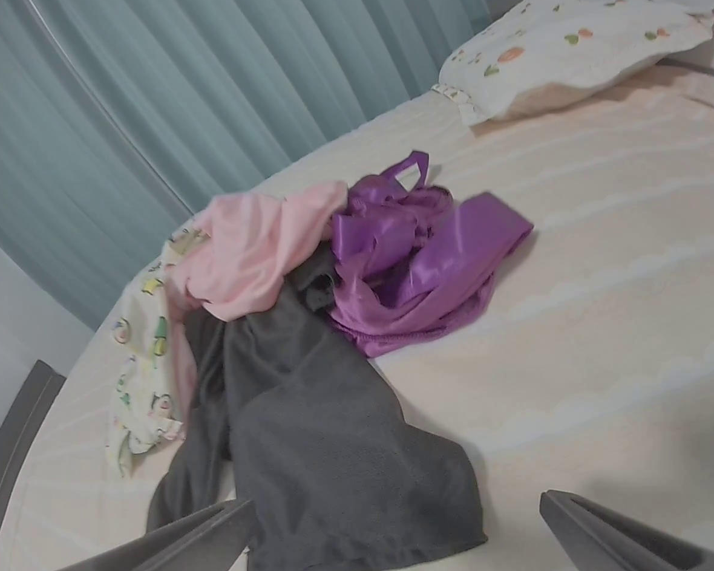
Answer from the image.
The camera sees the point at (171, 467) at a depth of 22.3 cm.
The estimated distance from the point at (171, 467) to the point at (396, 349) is 22.0 cm.
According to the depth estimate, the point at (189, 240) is 34.9 cm from the camera.
